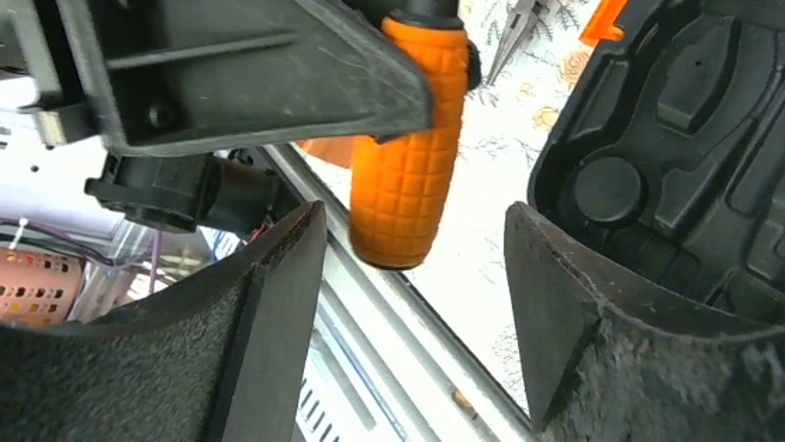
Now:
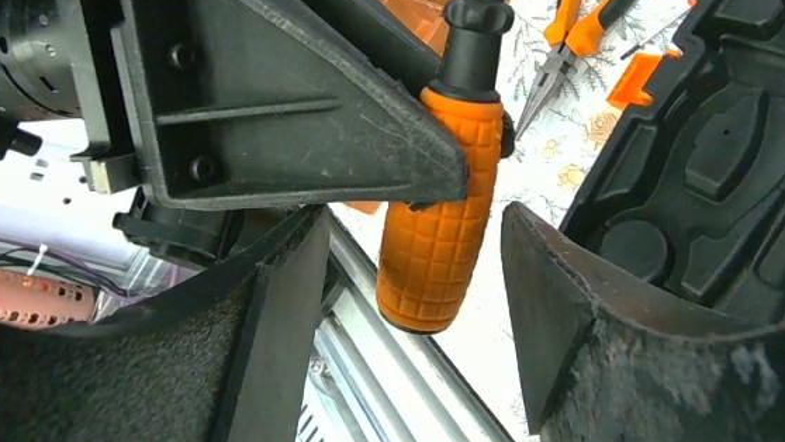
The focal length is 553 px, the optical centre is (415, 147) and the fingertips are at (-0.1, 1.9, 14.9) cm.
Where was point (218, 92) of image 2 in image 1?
[172, 33]
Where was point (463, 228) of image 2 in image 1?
[432, 160]
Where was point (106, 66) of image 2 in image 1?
[48, 11]
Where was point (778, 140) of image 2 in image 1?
[750, 68]
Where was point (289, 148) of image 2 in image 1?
[249, 88]
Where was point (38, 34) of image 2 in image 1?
out of view
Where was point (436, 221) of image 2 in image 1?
[403, 153]
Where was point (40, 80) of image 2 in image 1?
out of view
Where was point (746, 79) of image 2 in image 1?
[717, 8]
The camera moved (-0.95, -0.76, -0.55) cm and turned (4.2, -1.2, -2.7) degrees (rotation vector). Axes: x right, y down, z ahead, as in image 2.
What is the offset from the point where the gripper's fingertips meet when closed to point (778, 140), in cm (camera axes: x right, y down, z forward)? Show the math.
Same point in image 1: (750, 68)
Lens distortion: small
Without the rotation = (750, 68) rotated by (-4.2, 1.2, 2.7) degrees = (766, 124)
Disparity in y = 124 - 140 = -16 px
Pixels from centre = 124 - 147 = -23 px
Depth = (focal length * move down - pixels from centre * move ahead) / disparity = (553 * (-0.76) - (-23) * (-0.55)) / (-16) = (-420.28 - 12.65) / (-16) = -432.93 / (-16) = 27.1 cm
Right of the camera ≈ 18.0 cm
Down from the camera ≈ -0.4 cm
From the fingertips = (right, down, depth) - fingertips = (18.0, -0.4, 27.1) - (-0.1, 1.9, 14.9) = (18.1, -2.3, 12.2) cm
Between the fingers? no
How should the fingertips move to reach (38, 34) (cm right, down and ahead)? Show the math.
Same point in image 1: out of view, so can't triangulate
Estimated depth ≈ 16.6 cm
Right of the camera ≈ -11.5 cm
Down from the camera ≈ -3.4 cm
From the fingertips = (right, down, depth) - fingertips = (-11.5, -3.4, 16.6) - (-0.1, 1.9, 14.9) = (-11.4, -5.3, 1.7) cm
Between the fingers? no
